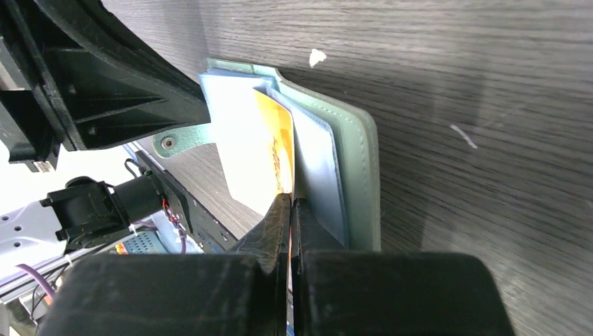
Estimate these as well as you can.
Prompt: Work out whether pixel (522,194) or pixel (40,154) is the more distant one.
Response: Pixel (40,154).

Prompt: depth of pixel (129,55)
Response: 6.0 inches.

Prompt: Which object, pixel (228,47) or pixel (449,22), has more distance to the camera?
Response: Pixel (228,47).

Prompt: depth of pixel (38,52) relative to pixel (338,166), how much more
Response: 0.8 inches.

Prompt: I need the actual distance from pixel (449,22) to pixel (40,154), not the on-screen one.
Response: 7.3 inches.

Prompt: How far would I have to move to get from pixel (522,194) to pixel (228,47) in a straight line?
Response: 6.2 inches.

Prompt: Work out how far pixel (338,166) is from pixel (129,55).
Response: 4.9 inches.

